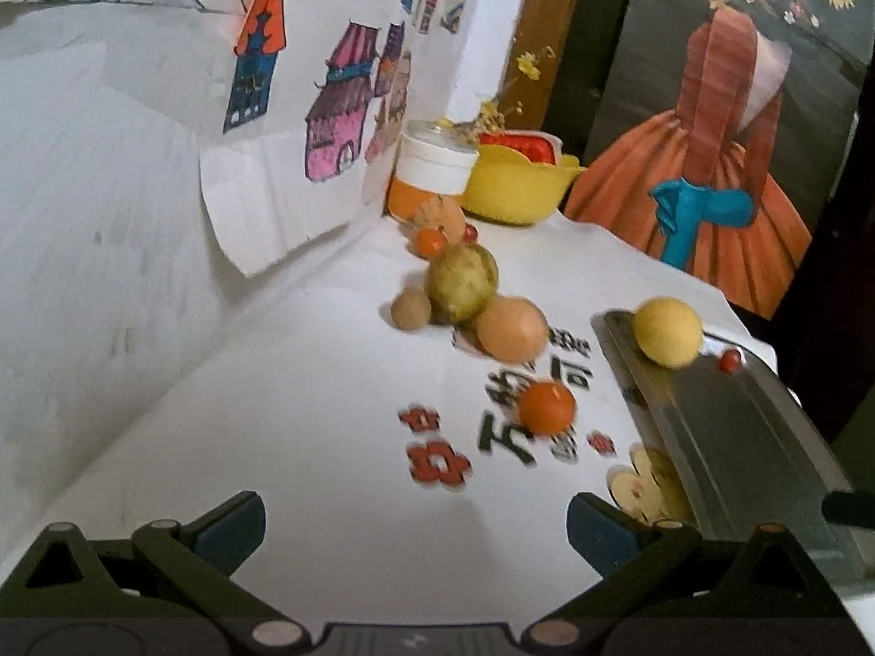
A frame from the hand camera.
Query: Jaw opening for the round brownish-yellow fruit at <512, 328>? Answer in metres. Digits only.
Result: 0.05
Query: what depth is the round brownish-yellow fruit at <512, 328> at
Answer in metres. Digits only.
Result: 0.30
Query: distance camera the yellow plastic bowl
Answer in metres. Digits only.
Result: 0.52
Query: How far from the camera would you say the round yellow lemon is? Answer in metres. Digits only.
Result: 0.34
